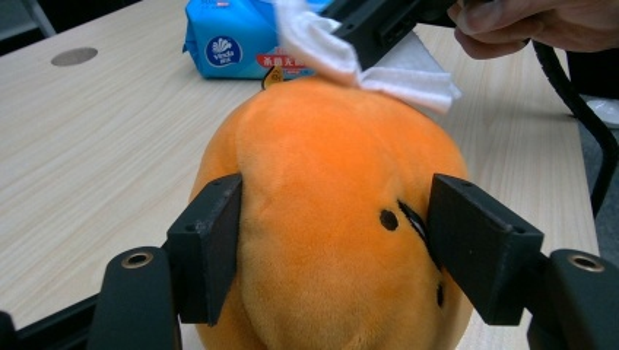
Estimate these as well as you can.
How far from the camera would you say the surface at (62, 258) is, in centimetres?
approximately 18.5 centimetres
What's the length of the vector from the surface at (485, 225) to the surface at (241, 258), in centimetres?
approximately 5.8 centimetres
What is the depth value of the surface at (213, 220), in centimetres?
approximately 6.8 centimetres
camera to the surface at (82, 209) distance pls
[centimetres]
approximately 21.1 centimetres
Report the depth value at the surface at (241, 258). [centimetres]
approximately 7.9 centimetres
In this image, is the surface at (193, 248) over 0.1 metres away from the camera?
no
